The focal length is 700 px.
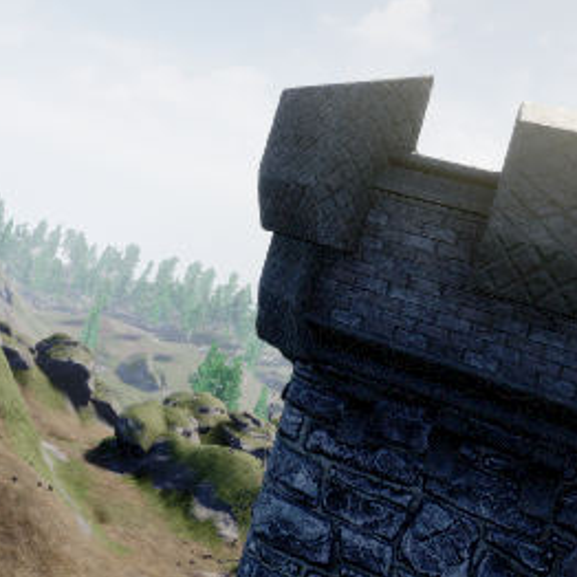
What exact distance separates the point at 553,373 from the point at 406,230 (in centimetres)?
207

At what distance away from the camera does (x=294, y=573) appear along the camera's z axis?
8933 millimetres

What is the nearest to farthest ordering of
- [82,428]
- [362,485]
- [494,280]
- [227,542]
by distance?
[494,280] → [362,485] → [227,542] → [82,428]

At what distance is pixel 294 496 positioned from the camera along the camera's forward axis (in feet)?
29.3

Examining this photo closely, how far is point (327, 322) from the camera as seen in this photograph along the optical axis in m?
8.26

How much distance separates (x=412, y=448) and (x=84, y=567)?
83.6 feet

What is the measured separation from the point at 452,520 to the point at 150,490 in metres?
37.3

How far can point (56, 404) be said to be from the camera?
6011 centimetres

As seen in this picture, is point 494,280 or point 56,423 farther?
point 56,423

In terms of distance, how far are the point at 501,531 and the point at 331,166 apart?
4.38m

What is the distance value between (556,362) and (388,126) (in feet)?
9.99

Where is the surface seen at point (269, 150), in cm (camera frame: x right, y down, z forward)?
(-26, -176, 872)

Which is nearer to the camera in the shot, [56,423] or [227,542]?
[227,542]

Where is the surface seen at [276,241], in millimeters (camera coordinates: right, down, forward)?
(-182, -626, 8794)

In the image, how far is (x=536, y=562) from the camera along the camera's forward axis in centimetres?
834

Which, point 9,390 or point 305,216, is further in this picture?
point 9,390

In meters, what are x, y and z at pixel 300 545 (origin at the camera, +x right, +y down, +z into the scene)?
(0.08, 2.96, 8.91)

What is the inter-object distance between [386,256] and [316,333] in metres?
1.21

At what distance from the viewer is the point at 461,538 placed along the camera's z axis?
8509 mm

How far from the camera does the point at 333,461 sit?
347 inches

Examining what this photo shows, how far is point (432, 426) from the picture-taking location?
856 cm

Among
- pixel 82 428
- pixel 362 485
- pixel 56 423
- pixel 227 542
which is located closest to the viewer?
pixel 362 485

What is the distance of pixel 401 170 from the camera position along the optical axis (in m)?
8.17
